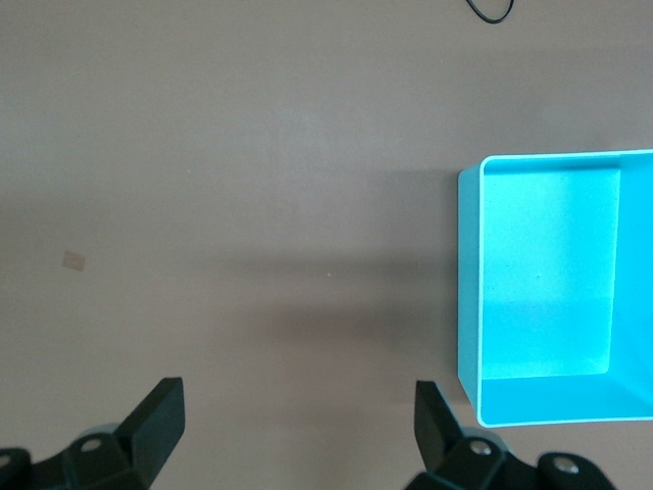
how far to the turquoise bin located at x=466, y=287 from the fingertips
A: 10.8 inches
B: 15.3 inches
=> B
